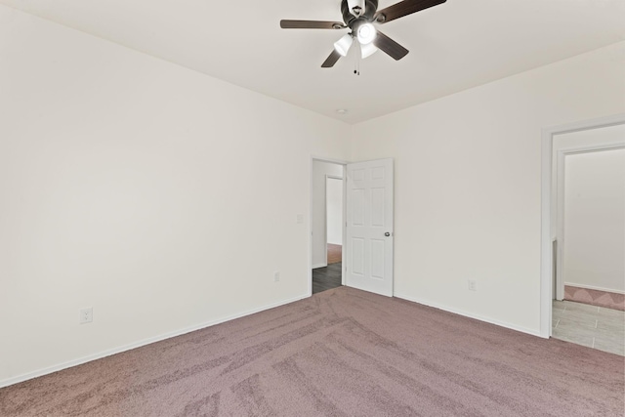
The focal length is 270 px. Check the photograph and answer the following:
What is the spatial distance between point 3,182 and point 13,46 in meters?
1.00

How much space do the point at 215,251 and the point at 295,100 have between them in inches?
85.3

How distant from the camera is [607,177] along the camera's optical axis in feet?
13.9

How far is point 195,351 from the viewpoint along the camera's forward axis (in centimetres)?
246

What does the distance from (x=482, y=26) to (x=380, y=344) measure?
9.23 ft

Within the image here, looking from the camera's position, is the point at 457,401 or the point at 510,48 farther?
the point at 510,48

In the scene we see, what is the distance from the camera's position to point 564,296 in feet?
13.1

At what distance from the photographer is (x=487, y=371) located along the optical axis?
7.07 feet

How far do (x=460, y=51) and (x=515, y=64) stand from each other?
0.71 metres

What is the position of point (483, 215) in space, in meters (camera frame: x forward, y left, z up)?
(3.14, -1.98, -0.08)

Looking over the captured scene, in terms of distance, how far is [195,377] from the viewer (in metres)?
2.07

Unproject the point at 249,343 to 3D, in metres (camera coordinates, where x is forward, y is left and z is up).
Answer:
(2.60, 0.60, -1.29)

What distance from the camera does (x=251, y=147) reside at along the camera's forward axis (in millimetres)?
3326

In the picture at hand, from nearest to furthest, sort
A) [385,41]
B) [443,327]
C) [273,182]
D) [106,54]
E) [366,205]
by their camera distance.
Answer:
[385,41], [106,54], [443,327], [273,182], [366,205]

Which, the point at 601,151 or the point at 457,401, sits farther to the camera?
the point at 601,151

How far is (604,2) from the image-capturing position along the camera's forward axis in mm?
1854

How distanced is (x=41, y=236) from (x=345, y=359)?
8.53ft

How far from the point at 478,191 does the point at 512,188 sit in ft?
1.09

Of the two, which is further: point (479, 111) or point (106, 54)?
point (479, 111)

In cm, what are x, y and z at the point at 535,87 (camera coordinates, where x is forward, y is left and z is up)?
(277, -227, 123)

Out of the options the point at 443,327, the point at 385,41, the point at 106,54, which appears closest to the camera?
the point at 385,41

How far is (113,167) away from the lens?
2402 millimetres

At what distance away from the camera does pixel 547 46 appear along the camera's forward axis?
93.2 inches
